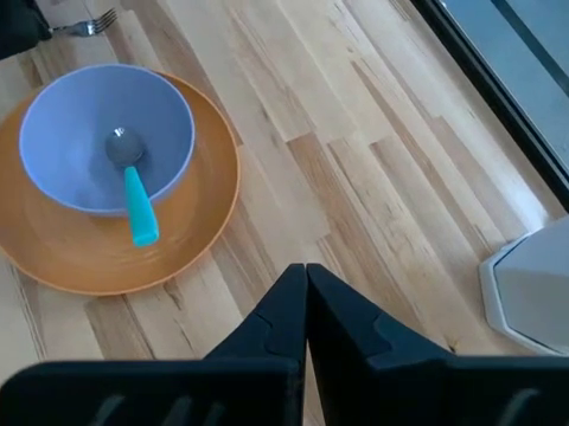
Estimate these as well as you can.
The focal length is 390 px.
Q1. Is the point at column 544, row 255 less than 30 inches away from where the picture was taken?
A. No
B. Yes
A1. B

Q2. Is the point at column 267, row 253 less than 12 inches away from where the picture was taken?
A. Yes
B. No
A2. B

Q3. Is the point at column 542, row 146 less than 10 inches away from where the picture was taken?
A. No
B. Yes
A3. A

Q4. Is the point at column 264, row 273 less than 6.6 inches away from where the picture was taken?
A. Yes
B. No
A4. B

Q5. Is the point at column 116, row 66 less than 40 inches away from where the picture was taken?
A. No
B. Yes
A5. B

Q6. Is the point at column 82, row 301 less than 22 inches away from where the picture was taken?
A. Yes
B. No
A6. A

